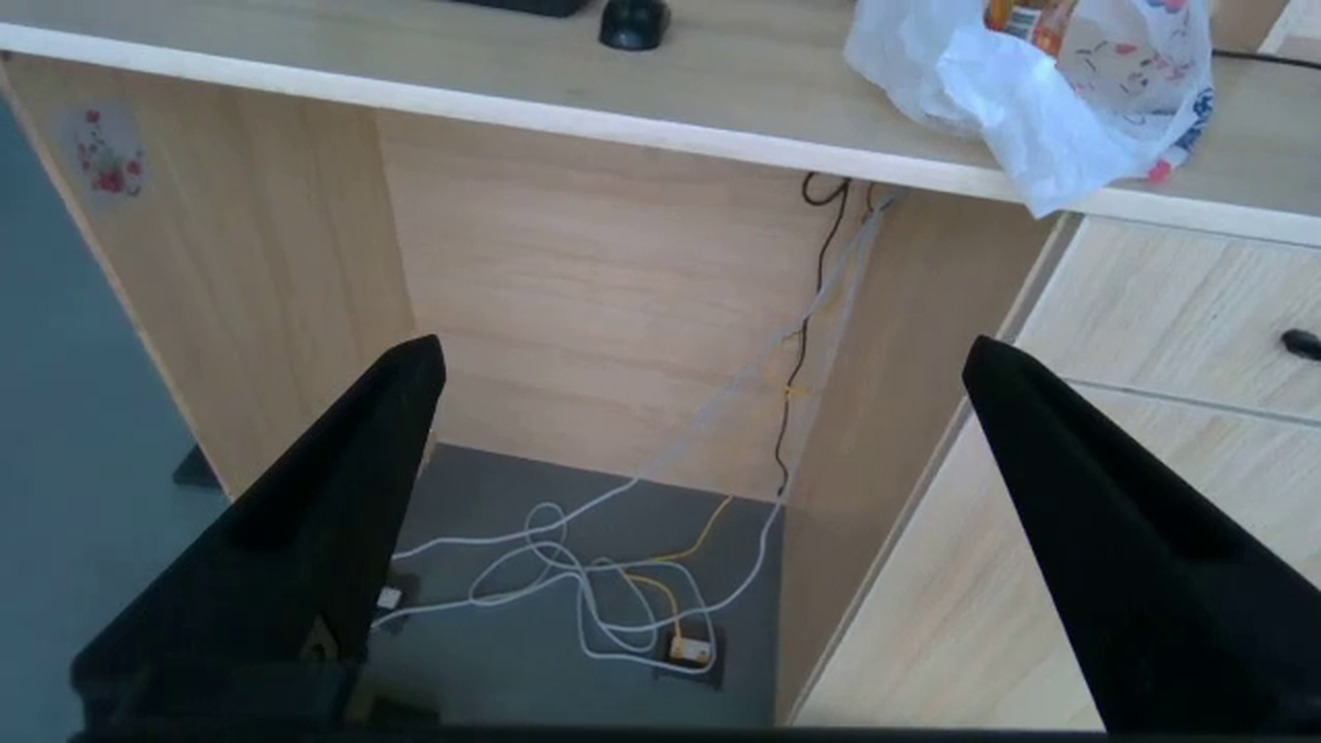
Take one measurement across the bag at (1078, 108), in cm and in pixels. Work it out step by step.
Physical size ≈ 23.6 cm
Edges: (898, 108), (1212, 108)
Size in the image = 1212 − 898 = 314 px
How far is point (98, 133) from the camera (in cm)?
59.0
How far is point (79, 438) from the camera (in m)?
1.43
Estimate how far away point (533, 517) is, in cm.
132.5
